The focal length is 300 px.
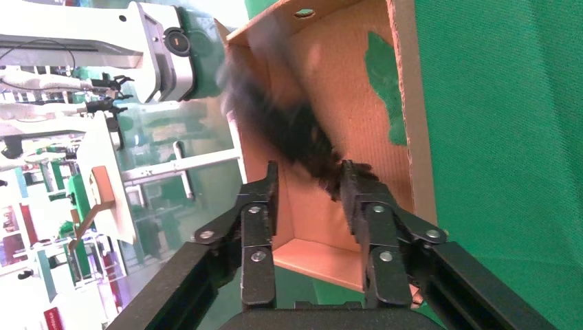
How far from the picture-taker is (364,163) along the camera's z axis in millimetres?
268

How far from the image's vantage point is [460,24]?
196 mm

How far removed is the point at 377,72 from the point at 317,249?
7.33 inches

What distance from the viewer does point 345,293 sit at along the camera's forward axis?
0.33 metres

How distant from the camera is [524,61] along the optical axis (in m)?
0.18

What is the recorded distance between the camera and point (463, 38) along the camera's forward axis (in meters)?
0.20

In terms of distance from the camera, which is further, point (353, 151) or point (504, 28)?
point (353, 151)

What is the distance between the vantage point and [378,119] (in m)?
0.25

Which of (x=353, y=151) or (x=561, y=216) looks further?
(x=353, y=151)

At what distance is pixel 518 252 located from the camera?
0.667ft

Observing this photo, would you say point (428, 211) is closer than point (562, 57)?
No

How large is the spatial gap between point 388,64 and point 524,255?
0.551 feet

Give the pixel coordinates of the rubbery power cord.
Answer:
(284, 123)

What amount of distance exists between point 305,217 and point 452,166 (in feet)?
0.55

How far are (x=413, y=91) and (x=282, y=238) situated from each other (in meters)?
0.21

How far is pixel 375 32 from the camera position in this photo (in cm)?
23.8

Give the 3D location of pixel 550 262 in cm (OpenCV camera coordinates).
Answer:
(16.8, 6.1, 19.3)

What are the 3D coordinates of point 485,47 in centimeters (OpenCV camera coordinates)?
(12.4, -7.7, 19.0)
